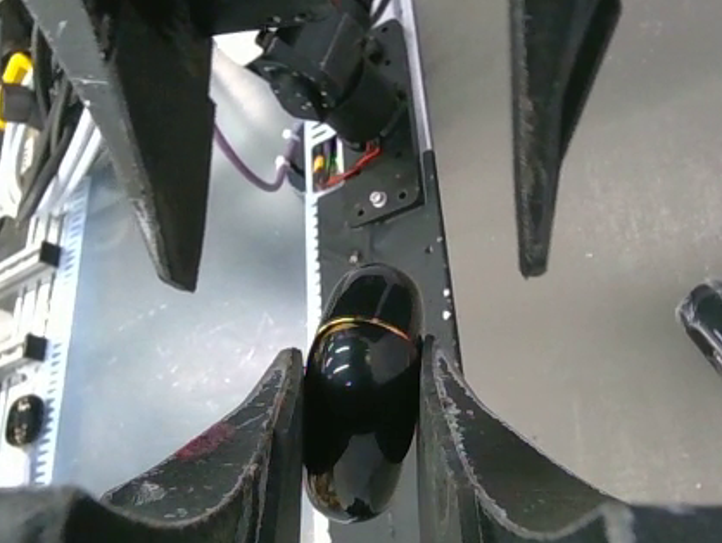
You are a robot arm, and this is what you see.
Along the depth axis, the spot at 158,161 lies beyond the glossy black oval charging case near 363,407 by 39 mm.
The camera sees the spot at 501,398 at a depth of 441 mm.
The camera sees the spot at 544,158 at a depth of 137 mm.
